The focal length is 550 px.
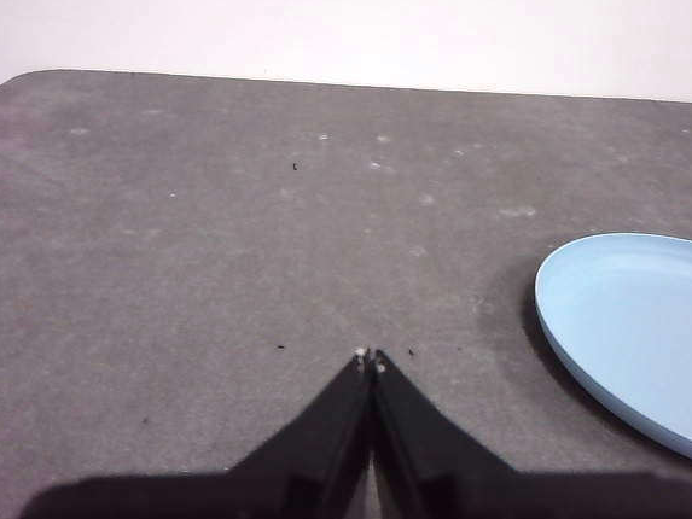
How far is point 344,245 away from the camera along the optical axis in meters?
0.405

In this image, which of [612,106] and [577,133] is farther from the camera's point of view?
[612,106]

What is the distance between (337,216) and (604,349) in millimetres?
219

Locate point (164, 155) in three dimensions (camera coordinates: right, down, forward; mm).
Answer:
(-167, -97, 518)

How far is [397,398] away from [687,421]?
0.798ft

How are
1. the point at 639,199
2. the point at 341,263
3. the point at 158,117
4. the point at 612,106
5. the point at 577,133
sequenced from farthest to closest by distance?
1. the point at 612,106
2. the point at 577,133
3. the point at 158,117
4. the point at 639,199
5. the point at 341,263

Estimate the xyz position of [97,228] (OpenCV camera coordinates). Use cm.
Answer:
(-17.7, -2.2, 40.1)

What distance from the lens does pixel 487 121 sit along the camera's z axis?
2.176 feet

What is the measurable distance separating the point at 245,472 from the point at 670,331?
335 mm

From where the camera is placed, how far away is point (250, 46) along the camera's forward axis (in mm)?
722

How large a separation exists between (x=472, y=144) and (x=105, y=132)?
1.241ft

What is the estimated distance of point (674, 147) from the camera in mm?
627

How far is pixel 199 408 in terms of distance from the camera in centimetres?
27.1

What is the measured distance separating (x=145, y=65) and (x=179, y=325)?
525 millimetres

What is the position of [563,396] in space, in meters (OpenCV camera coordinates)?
(0.116, 0.073, 0.289)

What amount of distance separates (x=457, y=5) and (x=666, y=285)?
1.599 ft

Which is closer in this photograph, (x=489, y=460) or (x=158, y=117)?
(x=489, y=460)

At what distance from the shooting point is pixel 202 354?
30.1cm

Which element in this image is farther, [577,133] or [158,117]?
[577,133]

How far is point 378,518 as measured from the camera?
23.0 centimetres

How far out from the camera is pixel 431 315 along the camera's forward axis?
34.2 centimetres

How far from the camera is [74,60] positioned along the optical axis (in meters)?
0.717

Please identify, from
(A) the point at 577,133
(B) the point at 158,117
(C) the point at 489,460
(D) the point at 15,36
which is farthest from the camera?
(D) the point at 15,36
